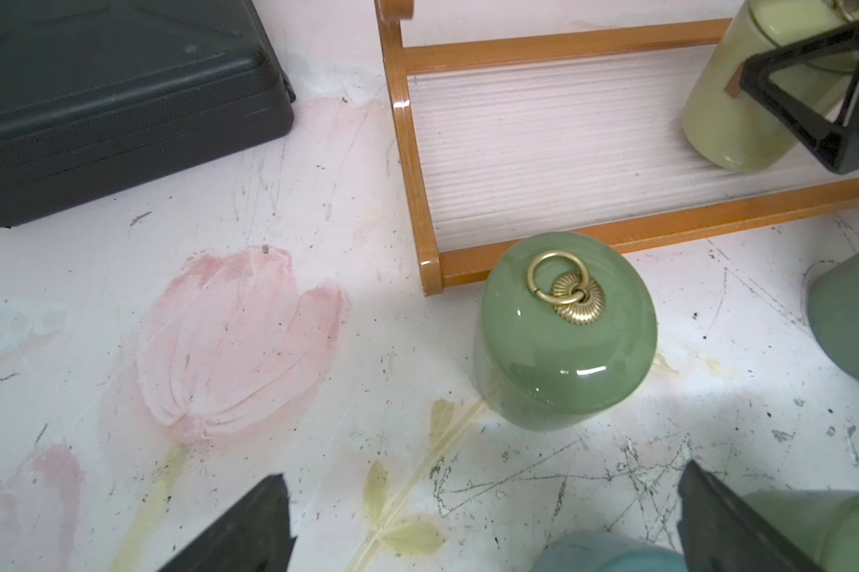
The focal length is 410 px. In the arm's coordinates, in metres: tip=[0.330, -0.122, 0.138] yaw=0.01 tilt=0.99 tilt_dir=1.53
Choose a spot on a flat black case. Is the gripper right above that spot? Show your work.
Flat black case: pixel (75, 75)
Going straight down, the gripper lands at: (468, 507)
Gap right in the image: about -0.220 m
Gap up in the image: about 0.191 m
Image right, in the arm's axes = (cos(yaw), sin(yaw)) = (cos(0.01), sin(0.01)) = (1.000, 0.010)
Image up, in the arm's axes = (-sin(yaw), cos(yaw)) = (-0.010, 1.000)
Move = gap right * image right + gap up * image up = -0.220 * (1.000, 0.010) + 0.191 * (-0.010, 1.000) = (-0.222, 0.189) m
Goal = tip + move = (0.330, -0.122) + (-0.222, 0.189) = (0.108, 0.067) m
Length of the move = sqrt((-0.222)^2 + 0.189^2) = 0.292 m
Lined up (within 0.02 m)? 0.292 >= 0.02, so no
